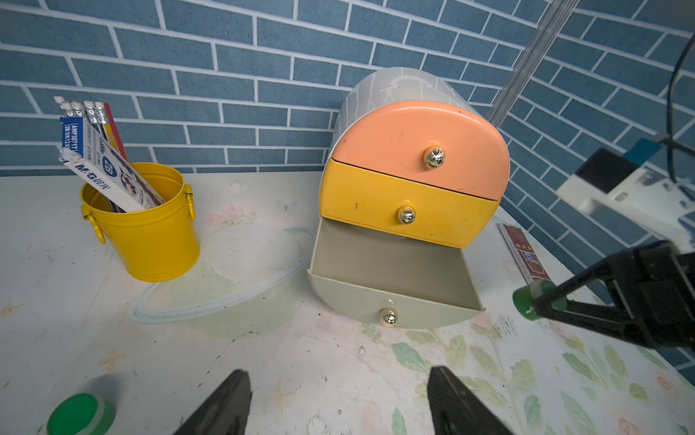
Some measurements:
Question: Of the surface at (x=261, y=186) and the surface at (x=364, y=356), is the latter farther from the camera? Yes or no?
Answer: no

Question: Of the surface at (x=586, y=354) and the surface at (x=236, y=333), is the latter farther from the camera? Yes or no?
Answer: no

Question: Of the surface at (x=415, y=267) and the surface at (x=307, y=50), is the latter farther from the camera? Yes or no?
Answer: yes

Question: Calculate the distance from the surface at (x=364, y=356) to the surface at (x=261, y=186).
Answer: 36.3 cm

